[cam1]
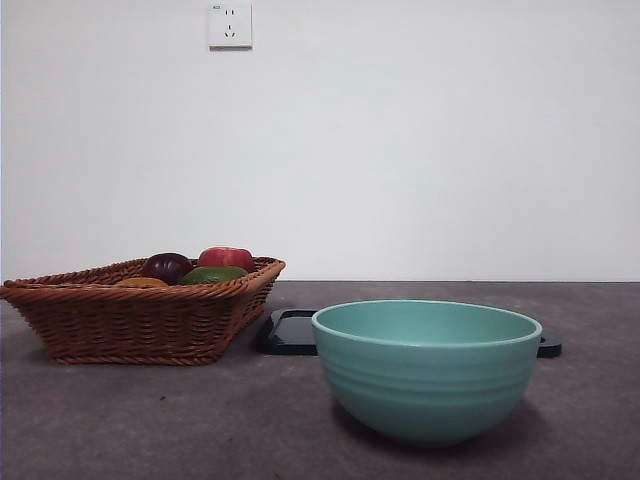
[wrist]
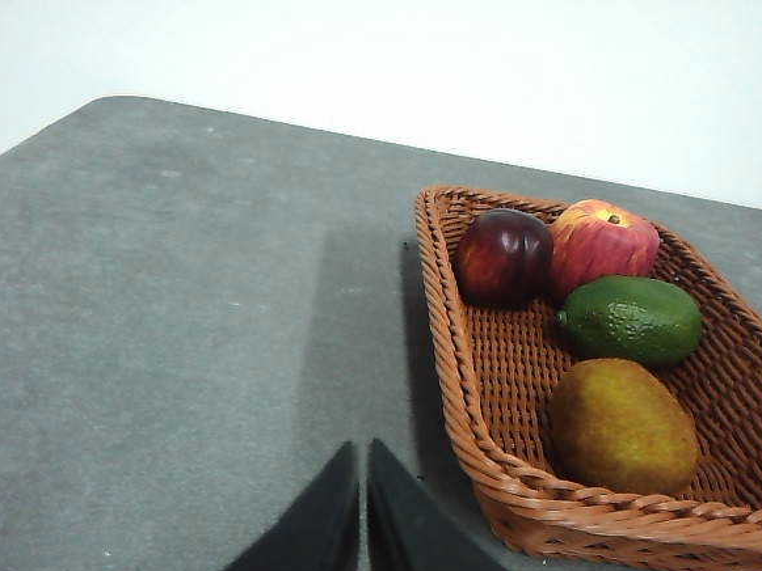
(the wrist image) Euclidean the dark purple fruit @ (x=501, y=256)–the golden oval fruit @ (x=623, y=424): 14 centimetres
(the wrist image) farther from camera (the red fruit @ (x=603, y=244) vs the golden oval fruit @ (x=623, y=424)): the red fruit
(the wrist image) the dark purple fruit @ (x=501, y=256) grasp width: 6 centimetres
